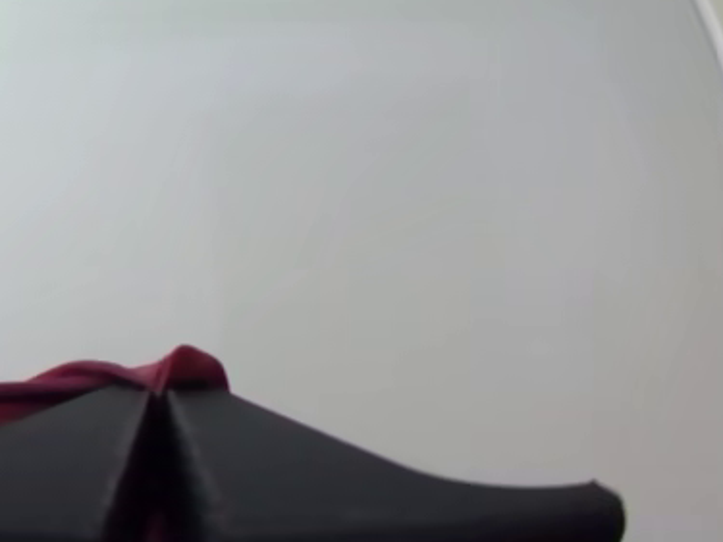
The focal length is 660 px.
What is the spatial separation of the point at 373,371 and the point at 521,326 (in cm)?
14.1

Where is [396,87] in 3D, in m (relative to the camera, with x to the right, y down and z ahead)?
(0.037, -0.169, 0.610)

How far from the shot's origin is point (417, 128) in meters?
0.605

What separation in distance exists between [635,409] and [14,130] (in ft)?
2.118

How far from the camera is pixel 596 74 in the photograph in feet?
2.133

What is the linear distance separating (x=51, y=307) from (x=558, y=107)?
0.517m

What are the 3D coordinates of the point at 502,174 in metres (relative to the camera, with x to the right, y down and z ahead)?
(0.134, -0.086, 0.609)

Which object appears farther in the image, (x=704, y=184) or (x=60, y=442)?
(x=704, y=184)

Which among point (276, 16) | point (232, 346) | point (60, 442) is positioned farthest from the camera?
point (276, 16)

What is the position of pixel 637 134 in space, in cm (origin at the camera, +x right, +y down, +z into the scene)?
(29.7, -13.1, 64.4)

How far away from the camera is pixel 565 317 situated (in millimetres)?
592

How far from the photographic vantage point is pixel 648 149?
2.106 ft

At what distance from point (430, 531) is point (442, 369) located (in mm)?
532

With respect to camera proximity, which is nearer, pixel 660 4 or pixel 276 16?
pixel 276 16

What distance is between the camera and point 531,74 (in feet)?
2.088

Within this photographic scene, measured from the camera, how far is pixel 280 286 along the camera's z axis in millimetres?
558

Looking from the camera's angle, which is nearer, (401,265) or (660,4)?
(401,265)

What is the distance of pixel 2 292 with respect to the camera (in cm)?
51.9

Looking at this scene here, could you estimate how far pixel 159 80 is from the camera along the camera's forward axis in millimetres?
577

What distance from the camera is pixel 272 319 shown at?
1.811 ft

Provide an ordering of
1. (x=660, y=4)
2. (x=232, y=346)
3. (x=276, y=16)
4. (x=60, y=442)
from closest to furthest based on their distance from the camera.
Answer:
1. (x=60, y=442)
2. (x=232, y=346)
3. (x=276, y=16)
4. (x=660, y=4)

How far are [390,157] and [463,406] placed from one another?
0.228 meters

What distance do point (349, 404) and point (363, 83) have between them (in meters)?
0.289
